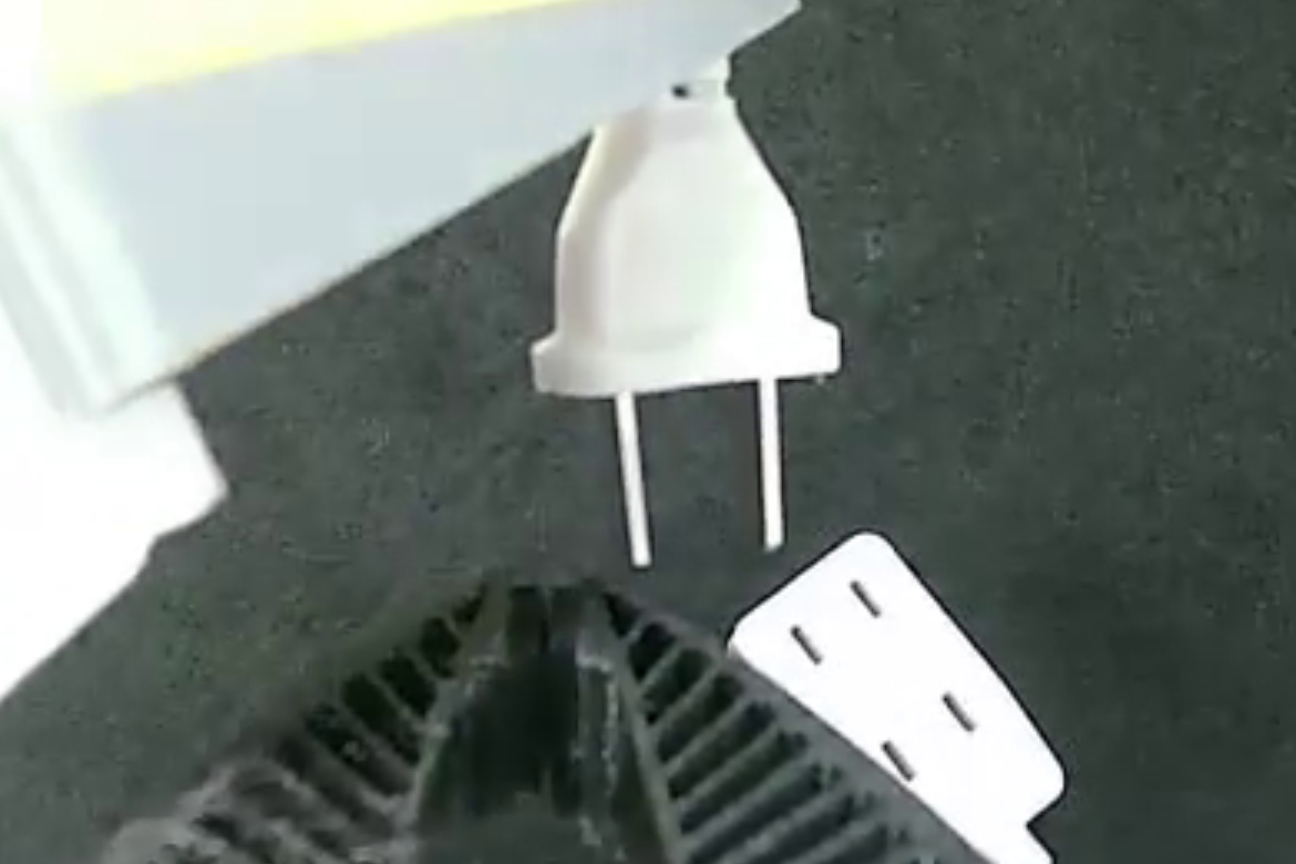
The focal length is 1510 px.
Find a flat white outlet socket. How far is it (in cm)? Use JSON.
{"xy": [912, 712], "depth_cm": 22.5}
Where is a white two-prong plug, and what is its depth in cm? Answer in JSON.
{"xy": [682, 257], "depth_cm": 12.1}
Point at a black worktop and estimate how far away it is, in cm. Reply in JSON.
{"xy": [1281, 121], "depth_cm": 29.5}
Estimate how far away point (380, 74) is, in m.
0.091
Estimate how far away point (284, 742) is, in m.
0.103
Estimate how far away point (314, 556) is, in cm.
25.5
